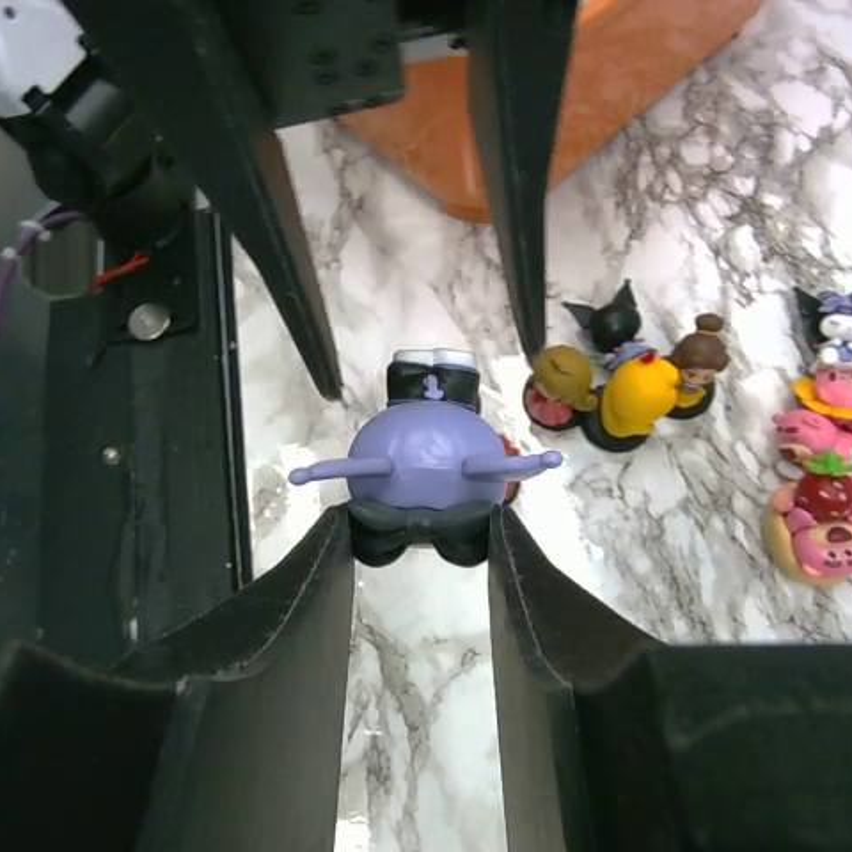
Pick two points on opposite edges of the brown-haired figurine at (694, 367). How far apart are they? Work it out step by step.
Real span ≈ 2.8 cm
Edge pixels: (677, 367), (726, 367)
Span in the image = 726 - 677 = 49 px
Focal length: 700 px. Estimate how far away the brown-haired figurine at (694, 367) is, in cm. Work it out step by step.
Depth = focal length × real span / span in the image = 700 × 2.8 / 49 = 40.0 cm
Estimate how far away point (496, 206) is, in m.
0.17
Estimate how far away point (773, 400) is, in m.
0.45
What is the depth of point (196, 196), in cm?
54.8
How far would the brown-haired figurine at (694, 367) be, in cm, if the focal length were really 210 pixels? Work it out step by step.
Depth = focal length × real span / span in the image = 210 × 2.8 / 49 = 12.0 cm
